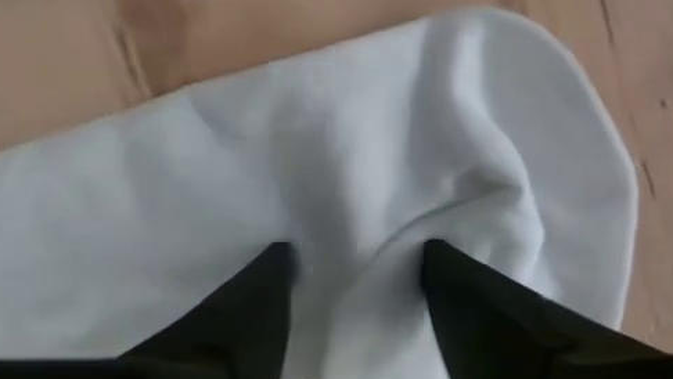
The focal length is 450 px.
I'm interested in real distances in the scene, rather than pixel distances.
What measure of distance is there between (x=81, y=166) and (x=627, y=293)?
13.2 cm

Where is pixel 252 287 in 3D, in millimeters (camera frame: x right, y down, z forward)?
(-15, 17, 78)

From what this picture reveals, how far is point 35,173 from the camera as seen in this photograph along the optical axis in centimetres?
9.9

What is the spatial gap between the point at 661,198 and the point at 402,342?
68mm

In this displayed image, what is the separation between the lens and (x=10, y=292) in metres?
0.11

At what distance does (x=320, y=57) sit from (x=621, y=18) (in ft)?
0.21

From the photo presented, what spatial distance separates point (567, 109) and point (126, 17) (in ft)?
0.31

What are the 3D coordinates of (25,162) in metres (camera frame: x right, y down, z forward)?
(-0.070, -0.006, 0.097)

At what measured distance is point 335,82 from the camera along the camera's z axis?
91 mm

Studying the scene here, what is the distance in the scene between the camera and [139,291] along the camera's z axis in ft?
0.36

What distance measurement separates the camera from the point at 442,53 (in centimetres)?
9.2

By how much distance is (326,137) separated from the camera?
3.67 inches

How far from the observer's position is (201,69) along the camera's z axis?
0.09 metres

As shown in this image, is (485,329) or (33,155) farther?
(33,155)

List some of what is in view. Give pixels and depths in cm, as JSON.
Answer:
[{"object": "plain white sock", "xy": [284, 152], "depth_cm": 9.5}]

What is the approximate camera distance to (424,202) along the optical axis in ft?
0.33

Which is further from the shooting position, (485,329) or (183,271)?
(183,271)
